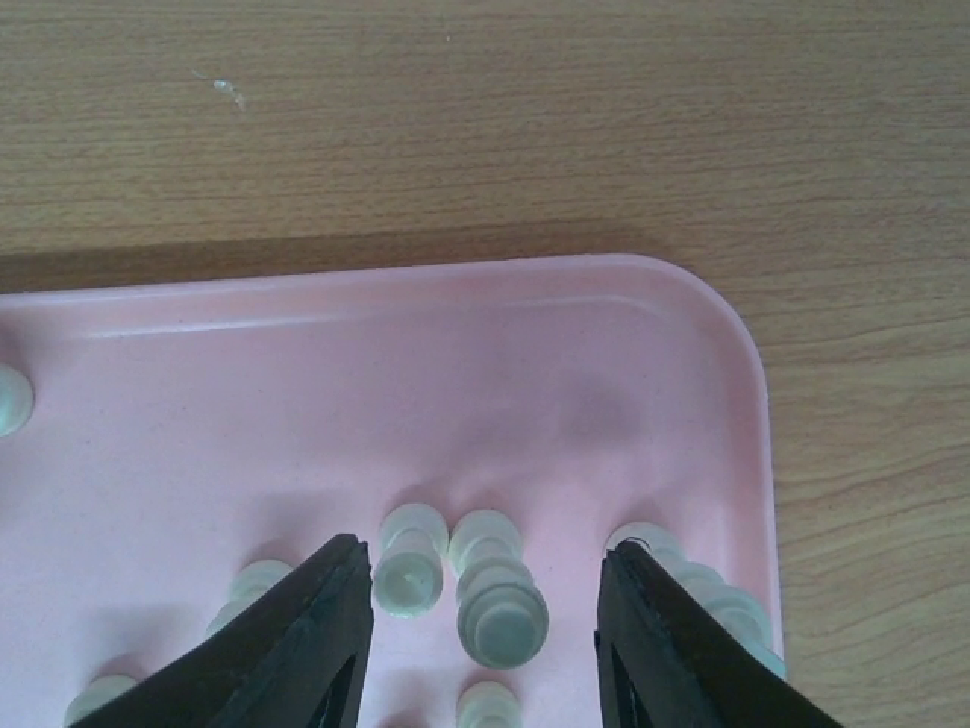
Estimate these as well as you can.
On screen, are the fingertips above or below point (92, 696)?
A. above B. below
A
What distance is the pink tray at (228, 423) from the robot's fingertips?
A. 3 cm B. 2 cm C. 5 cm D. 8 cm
D
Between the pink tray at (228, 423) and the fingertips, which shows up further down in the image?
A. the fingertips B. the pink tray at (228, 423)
A
